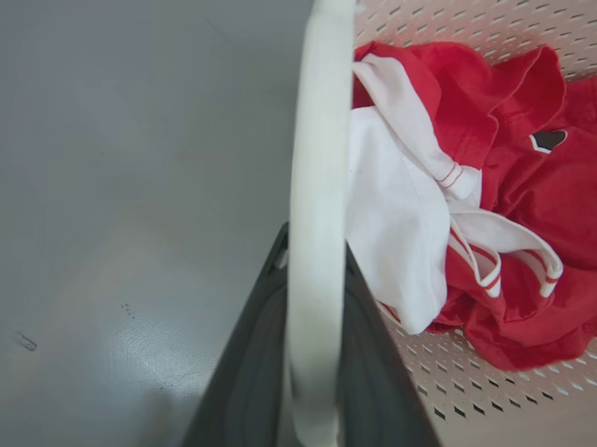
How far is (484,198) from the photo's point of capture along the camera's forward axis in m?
0.169

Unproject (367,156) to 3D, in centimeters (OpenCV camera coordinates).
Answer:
(3.3, -3.2, 14.6)

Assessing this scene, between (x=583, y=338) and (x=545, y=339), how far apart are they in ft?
0.105

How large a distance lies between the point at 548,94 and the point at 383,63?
0.103 metres

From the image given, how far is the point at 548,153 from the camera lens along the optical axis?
17.8 cm

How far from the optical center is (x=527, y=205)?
0.595 ft

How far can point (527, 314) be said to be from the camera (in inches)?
6.07

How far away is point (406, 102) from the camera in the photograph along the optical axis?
0.463ft

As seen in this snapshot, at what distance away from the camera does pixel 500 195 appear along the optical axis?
18.3 centimetres

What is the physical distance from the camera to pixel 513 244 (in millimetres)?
149

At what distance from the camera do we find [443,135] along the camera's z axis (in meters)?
0.156

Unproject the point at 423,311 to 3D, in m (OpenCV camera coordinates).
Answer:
(0.061, 0.043, 0.149)

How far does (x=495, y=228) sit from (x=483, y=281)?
1.07 inches

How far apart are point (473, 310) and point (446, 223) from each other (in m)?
0.071

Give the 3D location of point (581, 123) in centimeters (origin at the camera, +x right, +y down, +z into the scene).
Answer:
(18.3, -6.4, 18.6)

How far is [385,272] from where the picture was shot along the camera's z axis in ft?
0.473

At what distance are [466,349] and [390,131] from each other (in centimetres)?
15.6

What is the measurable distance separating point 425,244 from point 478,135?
0.065 meters
